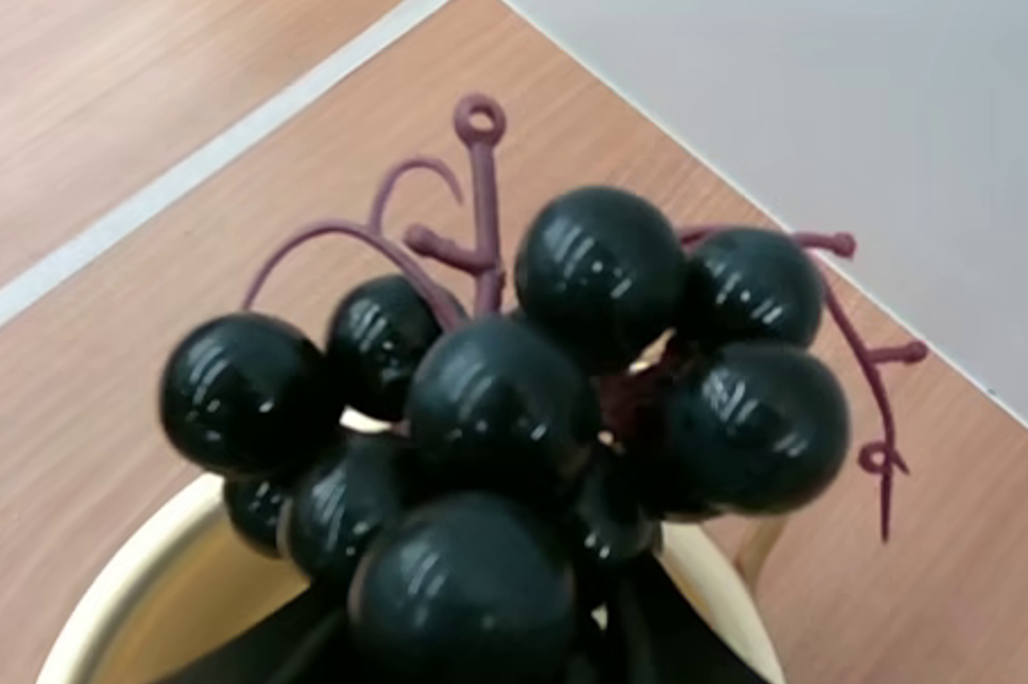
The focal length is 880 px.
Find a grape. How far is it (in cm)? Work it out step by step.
Location: (524, 411)
Opposite edges: (427, 357), (583, 462)
Size in pixels = √((583 − 427)² + (462 − 357)²) = 188 px
Actual size ≈ 2.1 cm
Distance = focal length × actual size ÷ size in pixels = 880 × 2.1 ÷ 188 = 9.8 cm
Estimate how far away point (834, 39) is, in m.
0.288
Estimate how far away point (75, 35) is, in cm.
34.2
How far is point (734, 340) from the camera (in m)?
0.106
